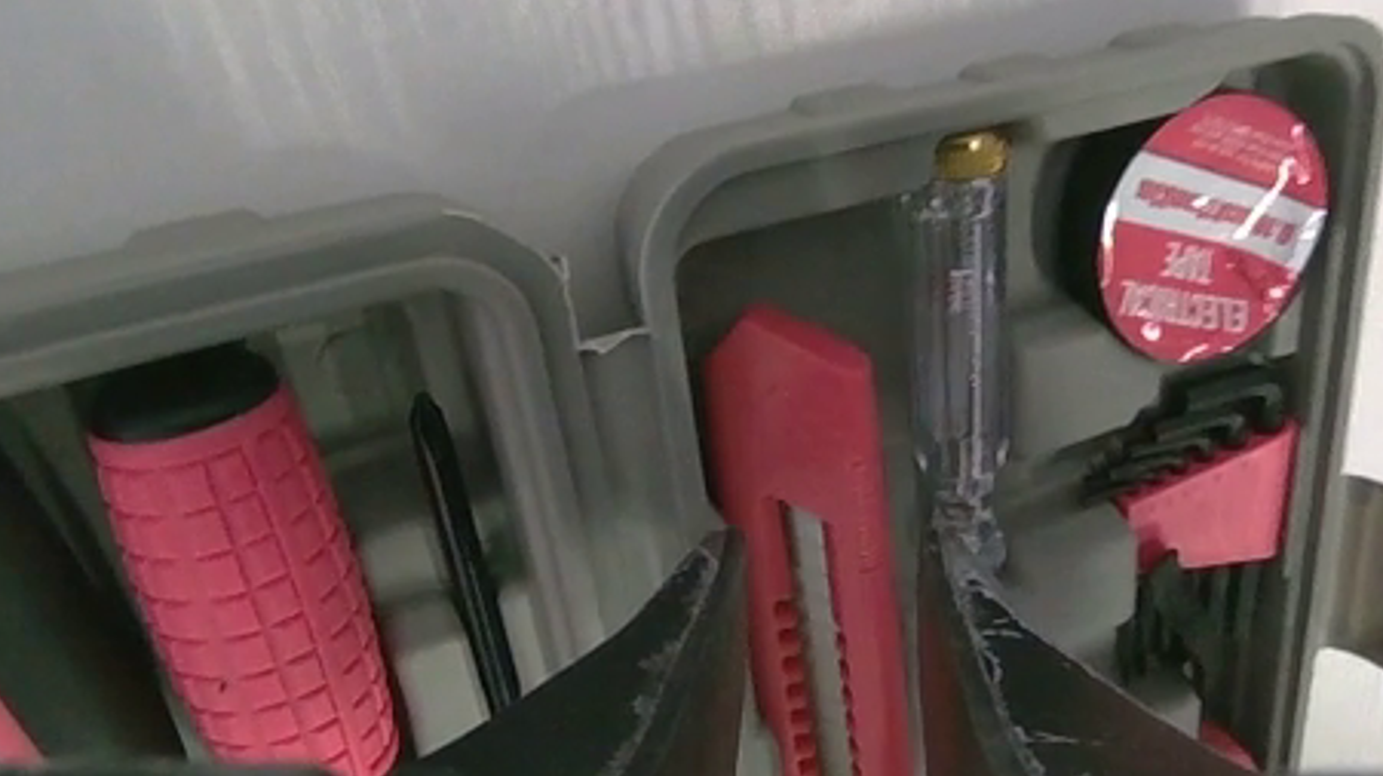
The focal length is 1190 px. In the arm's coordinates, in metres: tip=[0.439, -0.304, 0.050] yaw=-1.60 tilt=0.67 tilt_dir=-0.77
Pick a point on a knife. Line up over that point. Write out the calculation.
Knife: at (786, 434)
Going straight down, the gripper lands at: (802, 500)
Error right in the picture ≈ -0.001 m
Error up in the picture ≈ 0.009 m
Picture right, in the arm's axes = (cos(yaw), sin(yaw)) = (cos(-1.60), sin(-1.60)) = (-0.029, -1.000)
Picture up, in the arm's axes = (-sin(yaw), cos(yaw)) = (1.000, -0.029)
Move = error right × picture right + error up × picture up = -0.001 × (-0.029, -1.000) + 0.009 × (1.000, -0.029) = (0.009, 0.001) m
Goal = tip + move = (0.439, -0.304) + (0.009, 0.001) = (0.448, -0.303) m
Distance to move = √(0.009² + 0.001²) = 0.009 m
Lined up before moving (within 0.02 m)? 0.009 < 0.02, so yes
